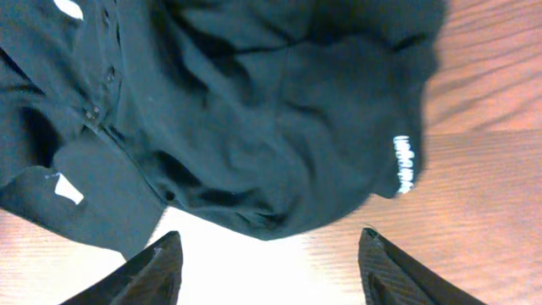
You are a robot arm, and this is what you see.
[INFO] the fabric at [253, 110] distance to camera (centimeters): 20.8
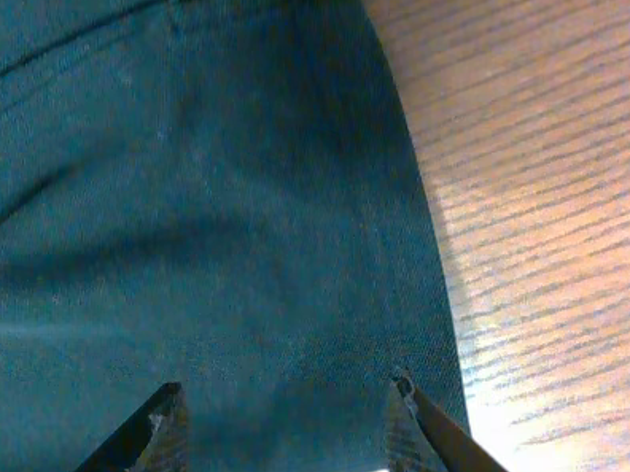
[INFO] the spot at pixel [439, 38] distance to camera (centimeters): 14.1
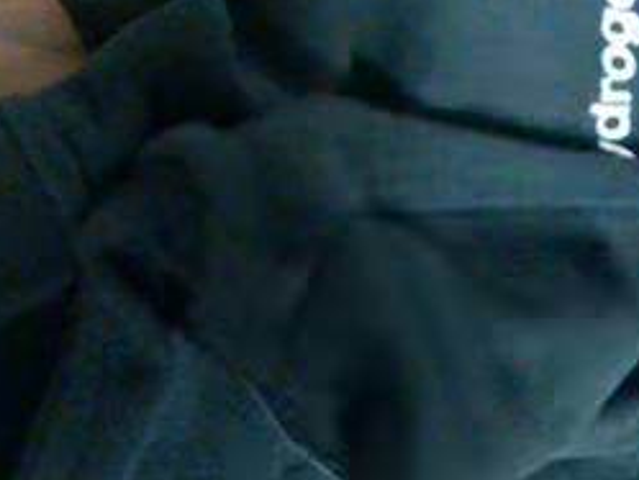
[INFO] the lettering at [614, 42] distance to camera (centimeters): 19.1
